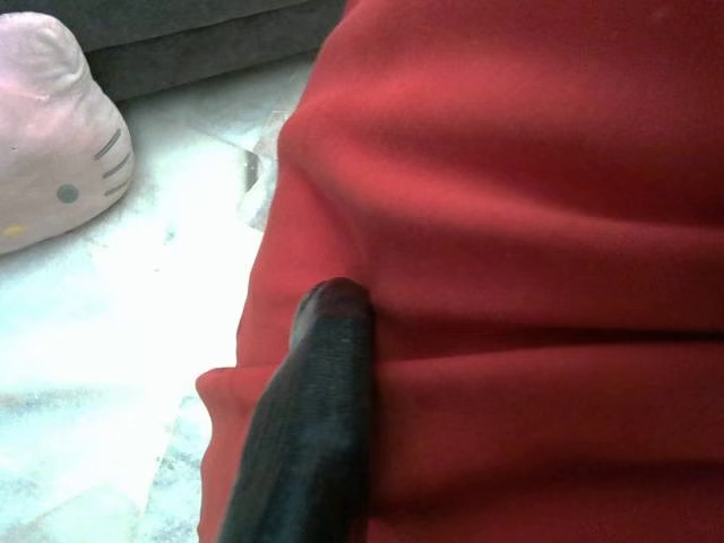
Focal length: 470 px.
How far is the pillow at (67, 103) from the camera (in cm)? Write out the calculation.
Real span: about 31.2 cm
Edges: (67, 28), (67, 231)
Span in pixels = 231 - 28 = 203 px
Distance from the camera = focal length * real span / span in pixels = 470 * 31.2 / 203 = 72.2 cm
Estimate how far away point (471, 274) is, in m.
0.068
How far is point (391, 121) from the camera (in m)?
0.080
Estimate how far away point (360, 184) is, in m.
0.082
